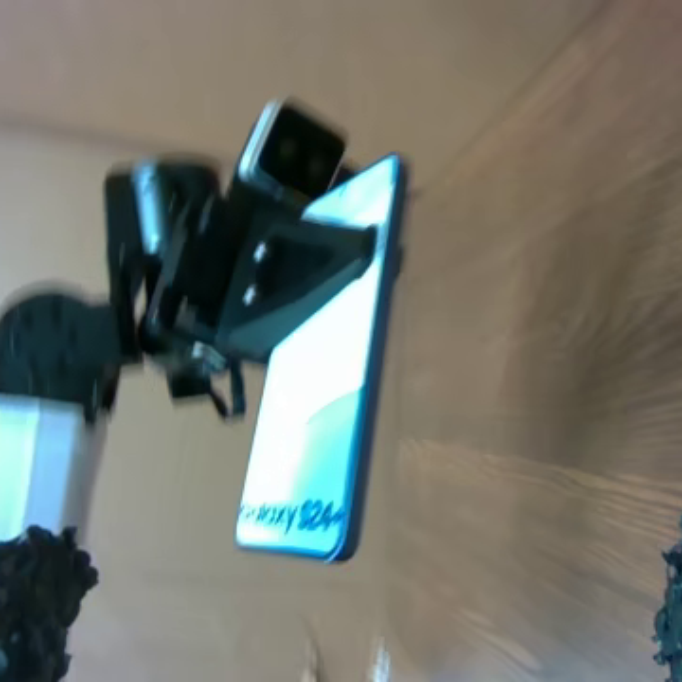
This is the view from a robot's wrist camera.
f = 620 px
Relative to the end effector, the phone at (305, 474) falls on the left.
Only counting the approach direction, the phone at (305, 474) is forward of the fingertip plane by 0.112 metres.
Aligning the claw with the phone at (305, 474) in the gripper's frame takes 0.027 metres left and 0.067 metres down.
